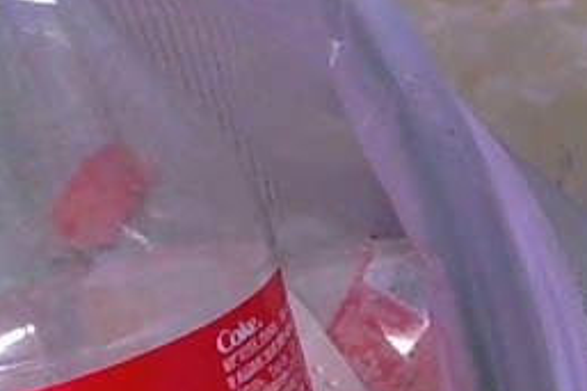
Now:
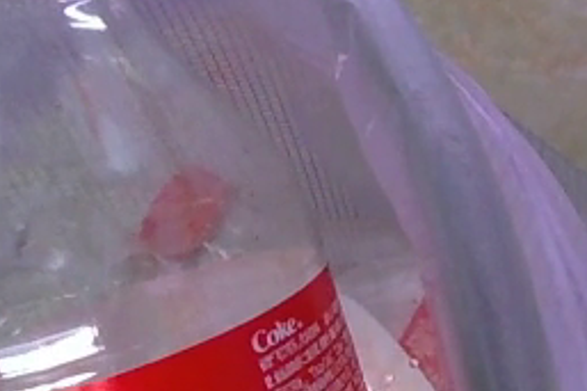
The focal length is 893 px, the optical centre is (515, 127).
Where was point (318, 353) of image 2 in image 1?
moved
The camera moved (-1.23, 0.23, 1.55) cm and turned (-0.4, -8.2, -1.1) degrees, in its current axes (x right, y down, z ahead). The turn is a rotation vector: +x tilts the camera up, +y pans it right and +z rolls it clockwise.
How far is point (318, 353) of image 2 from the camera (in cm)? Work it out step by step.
Match in image 1: it moved, so can't triangulate
Depth by eye ≈ 14.3 cm
